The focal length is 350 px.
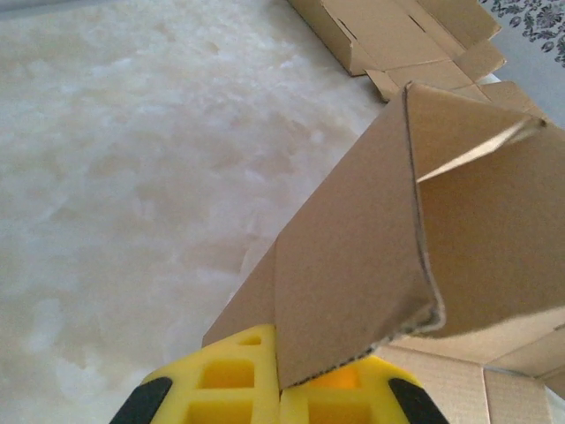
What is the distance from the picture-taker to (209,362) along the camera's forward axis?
0.070 meters

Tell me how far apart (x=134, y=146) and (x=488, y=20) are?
0.519 m

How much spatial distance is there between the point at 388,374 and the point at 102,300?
169 mm

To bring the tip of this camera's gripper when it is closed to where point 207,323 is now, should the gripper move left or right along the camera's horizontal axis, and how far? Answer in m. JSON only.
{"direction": "left", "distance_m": 0.041}

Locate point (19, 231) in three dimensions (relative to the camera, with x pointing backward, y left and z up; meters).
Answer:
(-0.191, 0.143, -0.009)

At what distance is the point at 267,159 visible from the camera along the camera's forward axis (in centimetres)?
27.6

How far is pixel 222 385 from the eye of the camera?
0.235 feet

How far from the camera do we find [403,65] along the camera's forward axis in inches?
16.53

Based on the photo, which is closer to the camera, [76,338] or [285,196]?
[76,338]

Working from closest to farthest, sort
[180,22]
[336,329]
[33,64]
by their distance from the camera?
[336,329]
[33,64]
[180,22]

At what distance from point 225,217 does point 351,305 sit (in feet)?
0.603

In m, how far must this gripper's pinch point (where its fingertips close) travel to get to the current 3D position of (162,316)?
0.121

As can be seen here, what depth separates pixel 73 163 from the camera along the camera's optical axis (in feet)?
0.725

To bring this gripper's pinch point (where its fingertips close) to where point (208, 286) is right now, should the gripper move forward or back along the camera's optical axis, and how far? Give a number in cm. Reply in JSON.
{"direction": "forward", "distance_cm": 11.6}

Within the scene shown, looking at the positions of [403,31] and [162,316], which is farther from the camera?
[403,31]

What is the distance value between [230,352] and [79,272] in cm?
15.3

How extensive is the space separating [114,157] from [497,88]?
48.0 cm

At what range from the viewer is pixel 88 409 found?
16.2 cm

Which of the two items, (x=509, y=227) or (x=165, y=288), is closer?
(x=509, y=227)

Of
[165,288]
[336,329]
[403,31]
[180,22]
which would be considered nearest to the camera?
[336,329]

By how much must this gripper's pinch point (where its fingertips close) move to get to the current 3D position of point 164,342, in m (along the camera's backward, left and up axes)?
(-0.093, 0.061, -0.035)

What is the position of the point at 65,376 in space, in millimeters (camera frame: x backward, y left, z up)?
(-165, 102, -78)

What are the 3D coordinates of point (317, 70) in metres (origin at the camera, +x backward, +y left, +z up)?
(-0.359, -0.042, 0.150)

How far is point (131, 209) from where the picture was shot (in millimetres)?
218

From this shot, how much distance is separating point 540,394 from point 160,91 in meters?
0.362

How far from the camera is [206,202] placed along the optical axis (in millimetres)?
238

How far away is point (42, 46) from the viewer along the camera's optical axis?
0.260m
